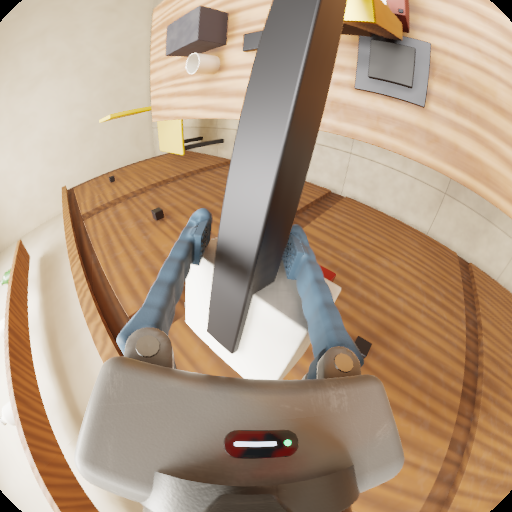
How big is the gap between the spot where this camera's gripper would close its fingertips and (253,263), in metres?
0.06

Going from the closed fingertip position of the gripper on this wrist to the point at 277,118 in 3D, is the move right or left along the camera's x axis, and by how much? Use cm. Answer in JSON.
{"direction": "right", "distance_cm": 1.7}

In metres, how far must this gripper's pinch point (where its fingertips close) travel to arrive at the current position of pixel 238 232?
0.06

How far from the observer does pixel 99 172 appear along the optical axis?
2072mm

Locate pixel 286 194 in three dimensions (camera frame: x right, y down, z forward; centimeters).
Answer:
(1.7, -3.3, 10.9)

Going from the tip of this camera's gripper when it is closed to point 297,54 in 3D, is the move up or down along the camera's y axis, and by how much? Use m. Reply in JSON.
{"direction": "up", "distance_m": 0.079}

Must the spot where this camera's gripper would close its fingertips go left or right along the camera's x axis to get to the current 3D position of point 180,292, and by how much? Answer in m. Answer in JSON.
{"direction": "left", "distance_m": 0.036}

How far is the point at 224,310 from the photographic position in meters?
0.15

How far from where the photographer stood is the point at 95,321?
1.386 ft

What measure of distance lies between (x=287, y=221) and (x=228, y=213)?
0.04m

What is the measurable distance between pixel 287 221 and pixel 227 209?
0.04m

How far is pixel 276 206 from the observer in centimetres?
10.7

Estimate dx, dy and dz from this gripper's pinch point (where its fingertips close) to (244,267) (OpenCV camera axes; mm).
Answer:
(0, 25, -51)

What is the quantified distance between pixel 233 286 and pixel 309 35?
15.4 cm

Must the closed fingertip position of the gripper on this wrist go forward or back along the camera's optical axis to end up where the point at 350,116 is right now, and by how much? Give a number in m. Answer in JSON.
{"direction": "forward", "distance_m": 0.173}

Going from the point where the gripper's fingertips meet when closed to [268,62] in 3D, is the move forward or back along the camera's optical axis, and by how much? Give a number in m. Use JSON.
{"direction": "back", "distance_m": 0.100}

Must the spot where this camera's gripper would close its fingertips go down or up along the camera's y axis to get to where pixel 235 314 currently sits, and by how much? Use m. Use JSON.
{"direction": "down", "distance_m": 0.059}

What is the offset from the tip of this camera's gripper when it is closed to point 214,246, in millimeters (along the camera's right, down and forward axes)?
(-29, 10, 6)

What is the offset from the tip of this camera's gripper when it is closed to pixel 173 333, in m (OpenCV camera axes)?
(-0.188, 0.201, 0.269)

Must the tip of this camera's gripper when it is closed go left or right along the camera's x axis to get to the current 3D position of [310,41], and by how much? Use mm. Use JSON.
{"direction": "right", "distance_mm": 33}
